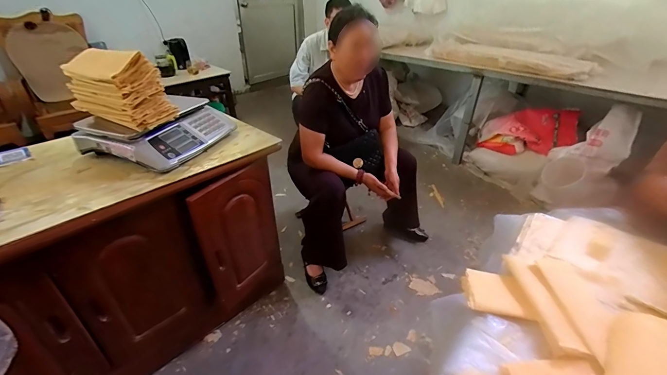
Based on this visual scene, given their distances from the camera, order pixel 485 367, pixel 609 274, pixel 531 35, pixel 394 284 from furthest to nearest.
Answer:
pixel 531 35
pixel 394 284
pixel 609 274
pixel 485 367

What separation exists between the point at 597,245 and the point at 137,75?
1320mm

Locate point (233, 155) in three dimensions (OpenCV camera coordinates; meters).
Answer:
(-0.306, -0.097, 0.969)

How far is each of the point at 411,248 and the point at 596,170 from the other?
1.19 meters

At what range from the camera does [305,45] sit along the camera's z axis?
2.03 meters

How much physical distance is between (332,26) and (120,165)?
0.81 metres

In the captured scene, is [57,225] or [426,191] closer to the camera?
[57,225]

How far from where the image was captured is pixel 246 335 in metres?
1.21

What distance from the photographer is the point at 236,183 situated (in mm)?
998

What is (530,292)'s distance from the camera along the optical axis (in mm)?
736

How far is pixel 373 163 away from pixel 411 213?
372 mm

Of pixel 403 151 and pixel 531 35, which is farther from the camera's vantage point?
pixel 531 35

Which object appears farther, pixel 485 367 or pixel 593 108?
pixel 593 108

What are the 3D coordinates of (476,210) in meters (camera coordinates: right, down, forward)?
(0.832, 0.132, 1.850)

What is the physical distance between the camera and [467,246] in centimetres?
158.5

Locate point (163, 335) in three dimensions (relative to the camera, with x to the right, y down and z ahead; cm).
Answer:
(-56.0, 48.6, 104.3)

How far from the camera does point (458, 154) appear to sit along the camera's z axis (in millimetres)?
2270

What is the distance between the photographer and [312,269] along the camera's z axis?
4.648 ft

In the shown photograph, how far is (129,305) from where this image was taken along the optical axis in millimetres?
939

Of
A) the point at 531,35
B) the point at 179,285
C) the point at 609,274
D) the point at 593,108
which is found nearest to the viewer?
the point at 609,274

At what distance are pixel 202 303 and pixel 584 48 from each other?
2.64 meters

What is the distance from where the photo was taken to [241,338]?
3.928 feet

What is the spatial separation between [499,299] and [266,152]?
773 millimetres
